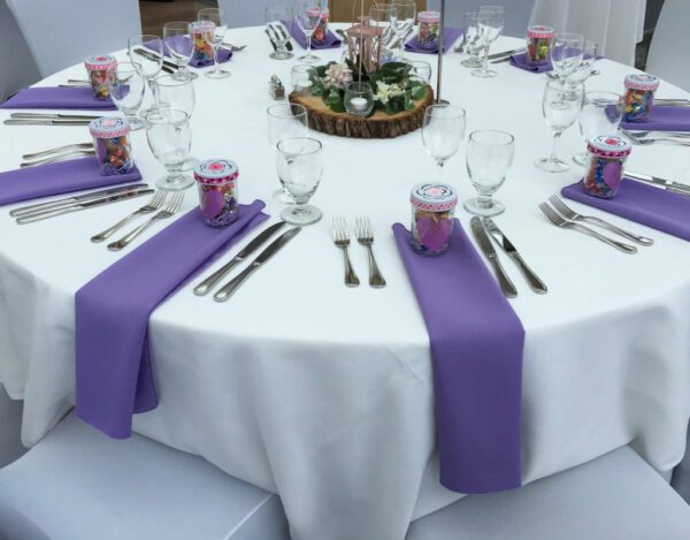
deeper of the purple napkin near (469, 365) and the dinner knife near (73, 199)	the dinner knife
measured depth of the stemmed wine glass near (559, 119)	2.02m
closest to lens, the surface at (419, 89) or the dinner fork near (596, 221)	the dinner fork near (596, 221)
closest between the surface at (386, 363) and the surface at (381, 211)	the surface at (386, 363)
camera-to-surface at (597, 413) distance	1.71m
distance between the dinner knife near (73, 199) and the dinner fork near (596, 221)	0.93m
